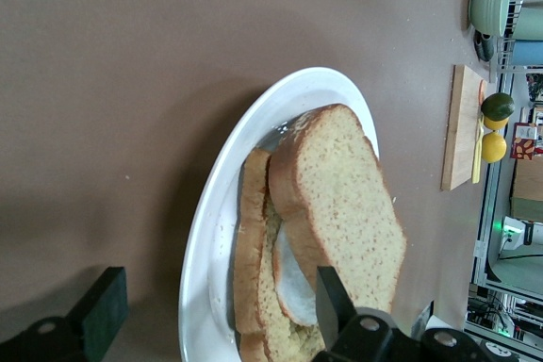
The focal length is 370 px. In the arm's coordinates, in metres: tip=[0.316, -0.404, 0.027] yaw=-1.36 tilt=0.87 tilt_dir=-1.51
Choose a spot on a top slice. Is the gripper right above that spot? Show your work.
Top slice: pixel (330, 196)
Going straight down, the gripper lands at: (199, 267)
Error right in the picture ≈ 0.078 m
Error up in the picture ≈ 0.018 m
Picture right, in the arm's axes = (cos(yaw), sin(yaw)) = (cos(-1.36), sin(-1.36)) = (0.209, -0.978)
Picture up, in the arm's axes = (-sin(yaw), cos(yaw)) = (0.978, 0.209)
Move = error right × picture right + error up × picture up = 0.078 × (0.209, -0.978) + 0.018 × (0.978, 0.209) = (0.034, -0.073) m
Goal = tip + move = (0.316, -0.404) + (0.034, -0.073) = (0.350, -0.477) m
Length of the move = √(0.034² + (-0.073)²) = 0.081 m
Lined up (within 0.02 m)? 0.081 ≥ 0.02, so no
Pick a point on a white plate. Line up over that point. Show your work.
White plate: pixel (206, 328)
Going straight down, the gripper lands at: (199, 267)
Error right in the picture ≈ 0.006 m
Error up in the picture ≈ -0.040 m
Picture right, in the arm's axes = (cos(yaw), sin(yaw)) = (cos(-1.36), sin(-1.36)) = (0.209, -0.978)
Picture up, in the arm's axes = (-sin(yaw), cos(yaw)) = (0.978, 0.209)
Move = error right × picture right + error up × picture up = 0.006 × (0.209, -0.978) + (-0.040) × (0.978, 0.209) = (-0.038, -0.014) m
Goal = tip + move = (0.316, -0.404) + (-0.038, -0.014) = (0.278, -0.418) m
Length of the move = √((-0.038)² + (-0.014)²) = 0.040 m
Lined up before the move (within 0.02 m)? 0.040 ≥ 0.02, so no
